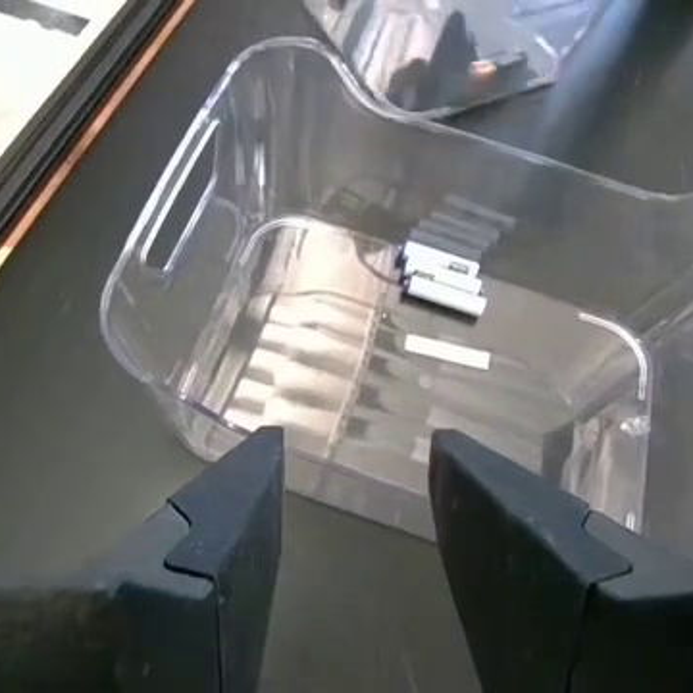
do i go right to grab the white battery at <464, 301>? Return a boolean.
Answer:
true
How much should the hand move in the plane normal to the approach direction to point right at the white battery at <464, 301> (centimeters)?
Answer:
right 7.5 cm; down 3.3 cm
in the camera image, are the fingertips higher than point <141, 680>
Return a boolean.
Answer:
true
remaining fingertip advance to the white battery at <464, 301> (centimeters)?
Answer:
about 22.5 cm
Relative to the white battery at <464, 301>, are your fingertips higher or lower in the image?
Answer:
lower
